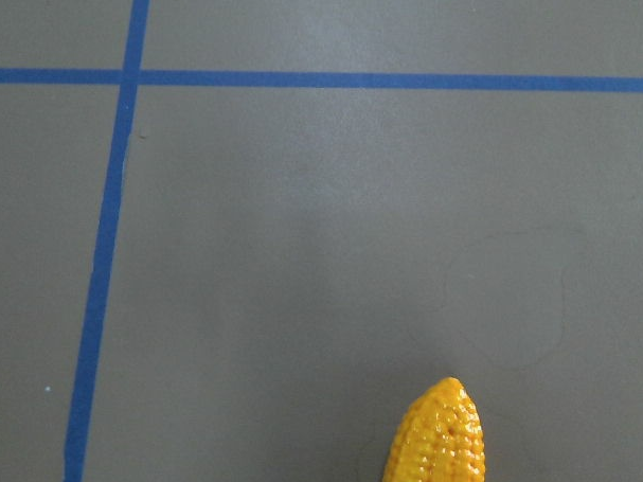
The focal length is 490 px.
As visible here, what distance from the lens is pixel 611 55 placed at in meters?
0.29

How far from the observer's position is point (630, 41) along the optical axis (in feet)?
0.97

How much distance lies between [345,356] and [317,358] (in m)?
0.01

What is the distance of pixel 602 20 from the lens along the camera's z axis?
29.9 cm

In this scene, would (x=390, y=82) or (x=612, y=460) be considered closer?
(x=612, y=460)

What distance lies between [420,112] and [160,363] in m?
0.19

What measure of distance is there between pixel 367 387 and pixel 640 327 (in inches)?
5.61

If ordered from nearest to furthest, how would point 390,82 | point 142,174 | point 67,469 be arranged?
point 67,469 < point 142,174 < point 390,82

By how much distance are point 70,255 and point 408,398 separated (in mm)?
183

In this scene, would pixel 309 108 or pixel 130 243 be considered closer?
pixel 130 243

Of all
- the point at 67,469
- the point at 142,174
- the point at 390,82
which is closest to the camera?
the point at 67,469

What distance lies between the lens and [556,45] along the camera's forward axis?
0.960ft

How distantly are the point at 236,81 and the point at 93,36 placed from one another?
90mm

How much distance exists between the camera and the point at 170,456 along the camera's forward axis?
22.4cm

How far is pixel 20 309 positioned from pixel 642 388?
308 millimetres

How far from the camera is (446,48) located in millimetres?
289

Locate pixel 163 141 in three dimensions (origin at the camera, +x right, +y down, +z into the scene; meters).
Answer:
(-0.087, -0.055, 0.266)

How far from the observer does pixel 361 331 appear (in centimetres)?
24.3

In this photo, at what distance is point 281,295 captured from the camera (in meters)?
0.25

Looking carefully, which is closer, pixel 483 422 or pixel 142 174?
pixel 483 422

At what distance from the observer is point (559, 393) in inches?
9.40

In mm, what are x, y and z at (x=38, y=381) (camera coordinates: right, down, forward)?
(-134, 67, 231)

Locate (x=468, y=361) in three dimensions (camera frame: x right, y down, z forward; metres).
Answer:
(0.072, 0.059, 0.241)
